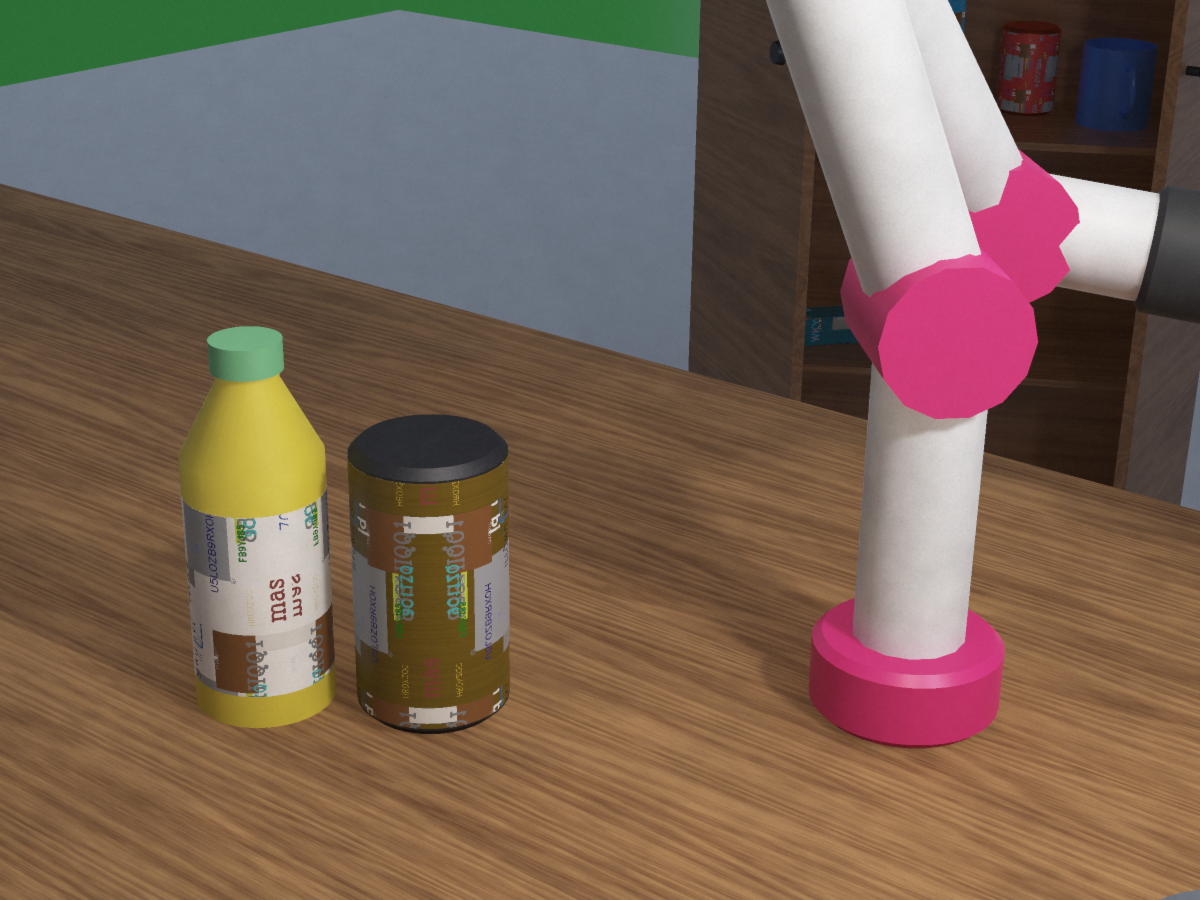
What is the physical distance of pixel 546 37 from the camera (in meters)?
6.18

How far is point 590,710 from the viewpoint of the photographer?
32.56 inches

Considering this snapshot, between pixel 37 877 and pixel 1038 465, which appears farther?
pixel 1038 465

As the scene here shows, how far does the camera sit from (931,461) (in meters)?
0.77

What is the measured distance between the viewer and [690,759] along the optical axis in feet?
2.60

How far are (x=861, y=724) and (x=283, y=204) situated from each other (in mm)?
3672

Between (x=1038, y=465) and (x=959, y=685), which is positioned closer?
(x=959, y=685)

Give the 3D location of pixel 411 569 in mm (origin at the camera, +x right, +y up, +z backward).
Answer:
(-76, -48, -773)

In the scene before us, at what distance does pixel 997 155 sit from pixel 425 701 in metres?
0.33

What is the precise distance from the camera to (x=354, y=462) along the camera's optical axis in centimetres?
77.3

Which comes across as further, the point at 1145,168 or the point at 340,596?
the point at 1145,168

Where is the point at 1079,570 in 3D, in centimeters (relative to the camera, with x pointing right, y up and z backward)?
(24.0, -6.0, -95.9)

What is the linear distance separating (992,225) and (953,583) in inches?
6.23

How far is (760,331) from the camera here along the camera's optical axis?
2.27 metres

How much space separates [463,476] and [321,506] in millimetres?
70

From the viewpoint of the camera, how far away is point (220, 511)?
77.2 cm

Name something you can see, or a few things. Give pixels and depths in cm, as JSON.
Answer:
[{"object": "can", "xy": [430, 571], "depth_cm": 77.3}]

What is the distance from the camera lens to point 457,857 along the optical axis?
726 mm
